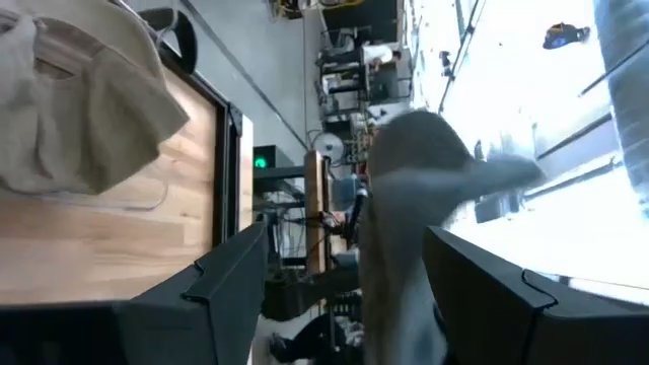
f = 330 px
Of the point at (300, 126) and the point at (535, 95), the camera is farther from the point at (300, 126).
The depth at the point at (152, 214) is 1.6ft.
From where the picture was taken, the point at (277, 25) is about 13.5ft away.
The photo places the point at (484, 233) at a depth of 14.8ft.
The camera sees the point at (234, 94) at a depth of 9.3ft.
